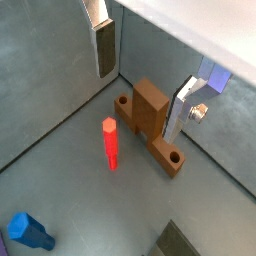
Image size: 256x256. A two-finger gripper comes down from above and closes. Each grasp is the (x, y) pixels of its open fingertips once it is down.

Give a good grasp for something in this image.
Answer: [[97, 141], [123, 137]]

